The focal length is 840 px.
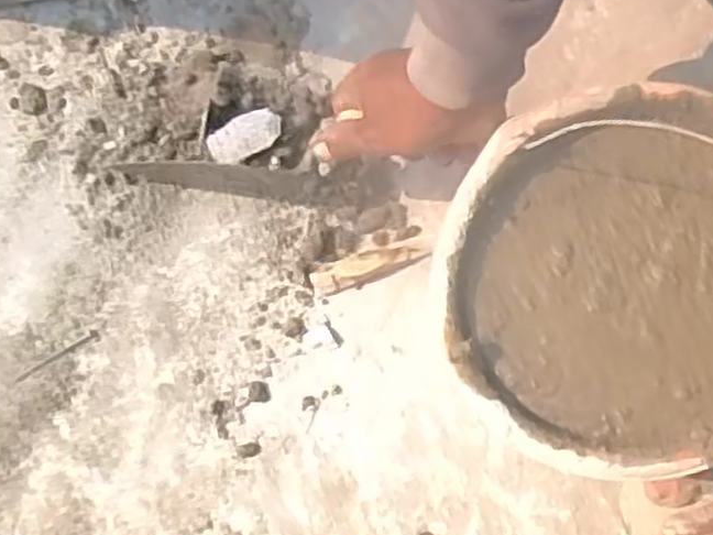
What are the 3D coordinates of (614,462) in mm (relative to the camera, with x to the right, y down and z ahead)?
(155, 117, 489)

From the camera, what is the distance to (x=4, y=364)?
2.327 ft

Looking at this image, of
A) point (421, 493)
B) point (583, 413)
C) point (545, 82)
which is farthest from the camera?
point (545, 82)

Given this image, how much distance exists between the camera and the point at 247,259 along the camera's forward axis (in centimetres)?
71.4

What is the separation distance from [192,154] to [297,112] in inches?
3.51

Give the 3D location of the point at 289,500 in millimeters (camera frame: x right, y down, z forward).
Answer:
(-51, 184, 672)

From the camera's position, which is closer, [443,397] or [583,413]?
[583,413]

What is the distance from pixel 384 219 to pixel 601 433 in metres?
0.269

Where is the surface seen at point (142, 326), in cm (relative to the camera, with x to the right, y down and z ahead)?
(-17.1, 4.8, 70.7)

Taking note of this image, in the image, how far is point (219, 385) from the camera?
2.275 ft

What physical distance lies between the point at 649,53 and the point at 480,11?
30.9 cm

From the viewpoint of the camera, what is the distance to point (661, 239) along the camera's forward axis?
54.0 centimetres

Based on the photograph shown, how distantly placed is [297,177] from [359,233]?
84 millimetres

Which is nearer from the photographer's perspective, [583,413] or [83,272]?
[583,413]

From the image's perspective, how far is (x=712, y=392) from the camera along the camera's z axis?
1.700 feet

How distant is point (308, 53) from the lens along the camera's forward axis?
0.746 m

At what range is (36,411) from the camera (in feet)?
2.300

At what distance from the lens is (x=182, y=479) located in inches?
26.84

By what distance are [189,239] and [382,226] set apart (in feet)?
0.525

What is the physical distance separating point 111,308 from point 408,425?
0.260m

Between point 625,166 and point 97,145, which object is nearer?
point 625,166

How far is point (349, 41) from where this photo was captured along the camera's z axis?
29.50 inches

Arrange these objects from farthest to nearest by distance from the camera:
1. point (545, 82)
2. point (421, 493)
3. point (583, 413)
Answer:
1. point (545, 82)
2. point (421, 493)
3. point (583, 413)
